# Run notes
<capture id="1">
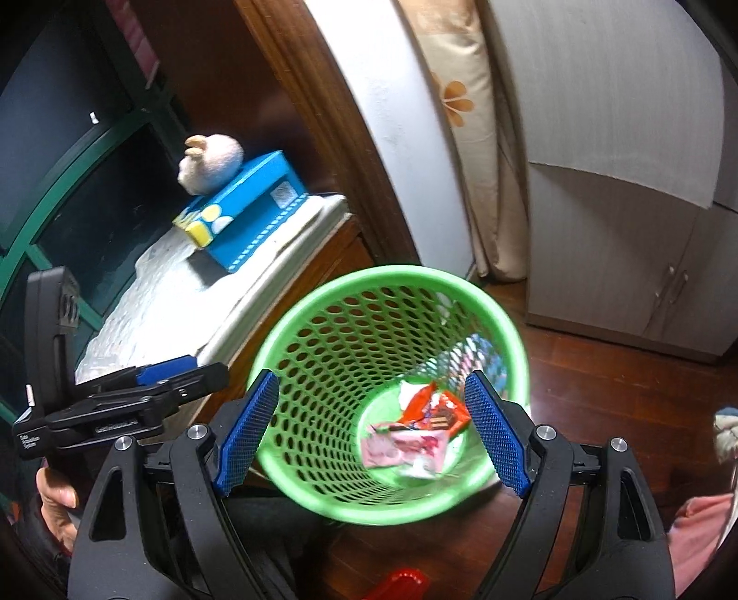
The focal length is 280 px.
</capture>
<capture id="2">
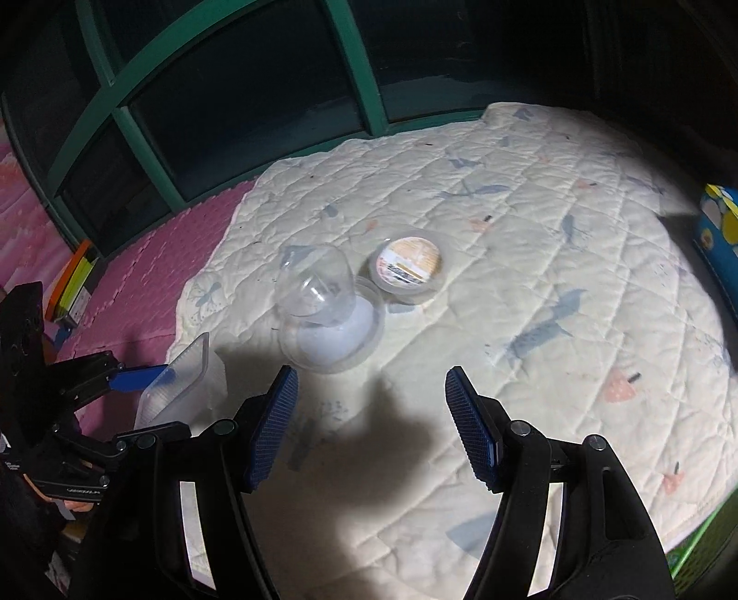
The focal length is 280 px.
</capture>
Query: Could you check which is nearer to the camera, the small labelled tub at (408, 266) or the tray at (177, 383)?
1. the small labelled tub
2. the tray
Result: 2
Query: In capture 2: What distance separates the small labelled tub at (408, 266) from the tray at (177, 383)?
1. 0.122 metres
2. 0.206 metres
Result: 2
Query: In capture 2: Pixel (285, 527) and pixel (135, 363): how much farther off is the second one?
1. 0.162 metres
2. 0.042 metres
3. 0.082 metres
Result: 1
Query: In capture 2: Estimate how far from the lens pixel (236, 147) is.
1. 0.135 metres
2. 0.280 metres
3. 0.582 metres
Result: 3
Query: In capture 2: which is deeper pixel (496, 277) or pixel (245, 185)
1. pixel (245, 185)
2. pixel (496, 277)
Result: 1
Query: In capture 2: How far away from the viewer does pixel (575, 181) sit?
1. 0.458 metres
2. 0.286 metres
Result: 2
